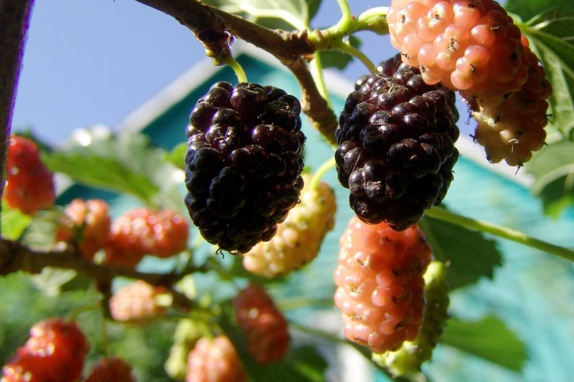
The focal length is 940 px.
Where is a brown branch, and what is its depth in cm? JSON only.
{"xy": [207, 25], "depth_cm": 11.2}
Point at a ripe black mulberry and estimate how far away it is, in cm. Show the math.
Pixel: (397, 145)
Opposite edges: (389, 225), (399, 56)
Size in pixels = sqrt((399 - 389)^2 + (225 - 56)^2) = 169 px
Real size ≈ 2.0 cm
Depth = focal length * real size / size in pixels = 940 * 2.0 / 169 = 11.1 cm
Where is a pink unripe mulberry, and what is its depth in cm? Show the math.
Pixel: (382, 284)
Opposite edges: (382, 224), (382, 351)
Size in pixels = 351 - 224 = 127 px
Real size ≈ 1.7 cm
Depth = focal length * real size / size in pixels = 940 * 1.7 / 127 = 12.6 cm
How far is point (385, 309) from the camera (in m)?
0.121
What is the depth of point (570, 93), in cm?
15.0
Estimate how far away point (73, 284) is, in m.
0.191
